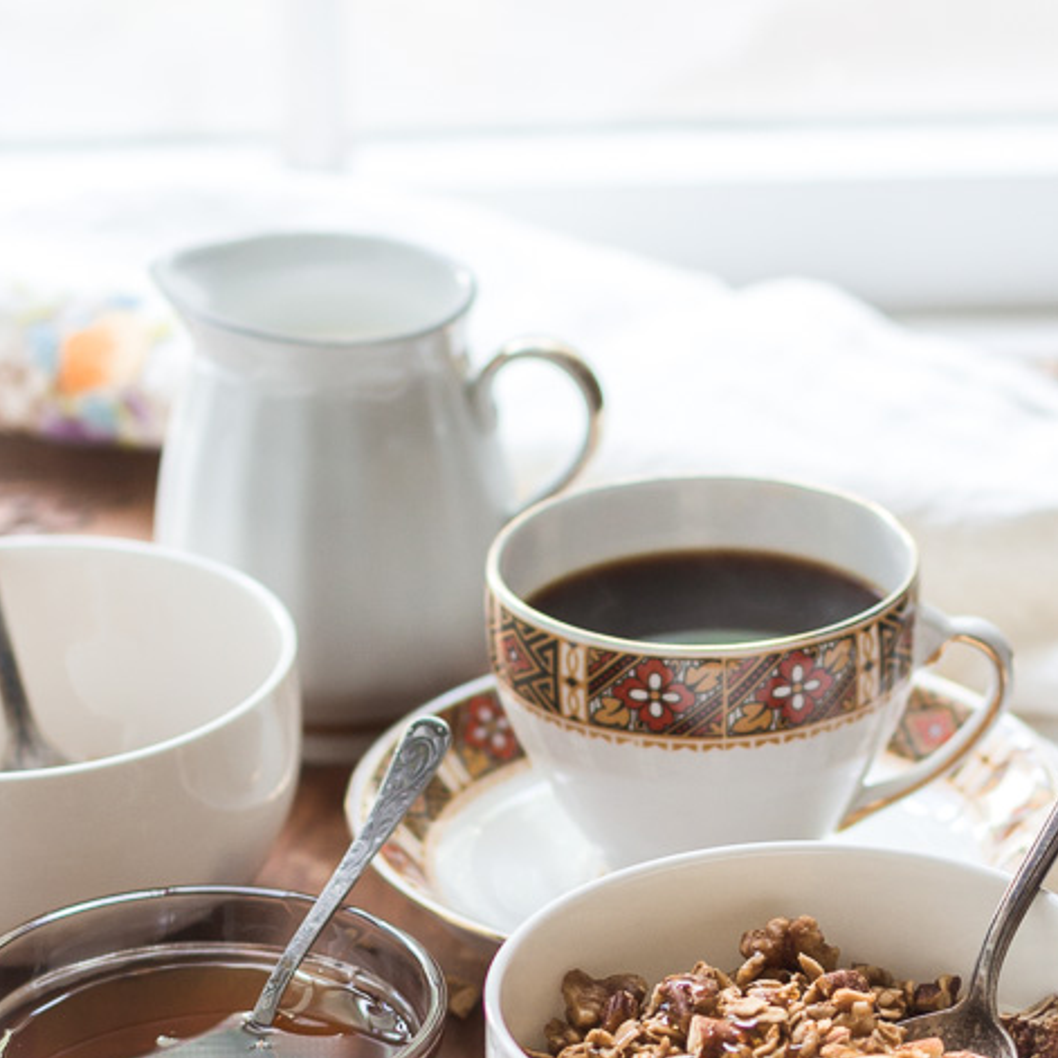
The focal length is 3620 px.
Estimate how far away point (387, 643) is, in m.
0.867
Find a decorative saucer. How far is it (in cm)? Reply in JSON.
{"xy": [537, 845], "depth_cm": 82.4}
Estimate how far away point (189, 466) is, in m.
0.865
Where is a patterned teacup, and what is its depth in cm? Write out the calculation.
Location: (717, 661)
Edge pixels: (493, 636), (1005, 688)
Size in the image = sqrt((1005 - 493)^2 + (688 - 636)^2) = 515 px
Actual size ≈ 11.1 cm
Depth = focal length * actual size / size in the image = 3620 * 11.1 / 515 = 78.0 cm
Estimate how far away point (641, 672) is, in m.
0.755
